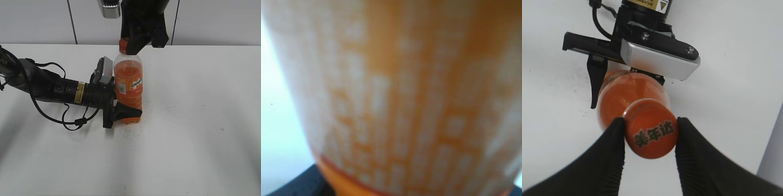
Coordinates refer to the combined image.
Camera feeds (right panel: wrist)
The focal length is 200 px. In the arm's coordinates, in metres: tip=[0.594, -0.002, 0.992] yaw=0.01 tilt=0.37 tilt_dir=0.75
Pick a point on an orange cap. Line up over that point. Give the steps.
Orange cap: pixel (651, 133)
Where the gripper would land: (651, 132)
Gap right in the picture ≈ -0.005 m
Gap up in the picture ≈ 0.007 m
Picture right, in the arm's axes = (cos(yaw), sin(yaw)) = (cos(0.01), sin(0.01)) = (1.000, 0.010)
Picture up, in the arm's axes = (-sin(yaw), cos(yaw)) = (-0.010, 1.000)
Move = gap right · picture right + gap up · picture up = -0.005 · (1.000, 0.010) + 0.007 · (-0.010, 1.000) = (-0.005, 0.007) m
New position = tip + move = (0.594, -0.002) + (-0.005, 0.007) = (0.589, 0.005) m
Length of the move = √((-0.005)² + 0.007²) = 0.009 m
Already lined up (within 0.02 m)? 0.009 < 0.02, so yes
